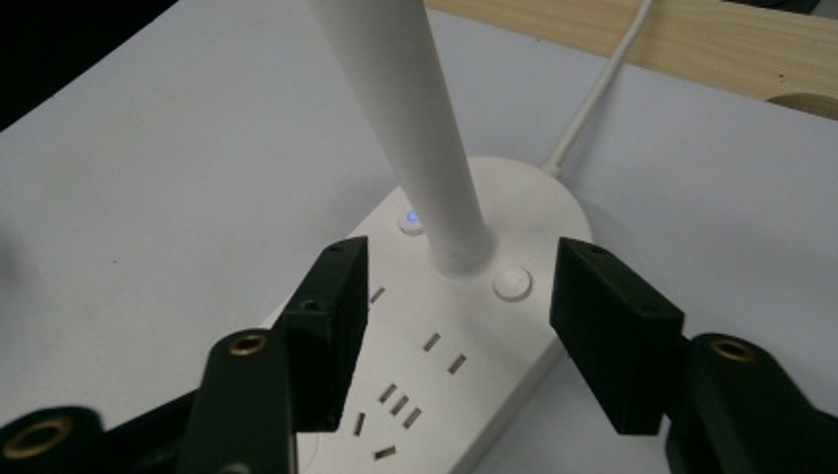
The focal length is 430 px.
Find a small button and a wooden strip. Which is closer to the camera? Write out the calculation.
Small button: at (512, 281), depth ≈ 16.2 cm
Wooden strip: at (755, 52), depth ≈ 24.5 cm
Depths: 16.2 < 24.5
Closer to the camera: small button
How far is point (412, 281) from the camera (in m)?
0.17
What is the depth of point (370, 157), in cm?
26.0
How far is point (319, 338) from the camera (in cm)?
7.1
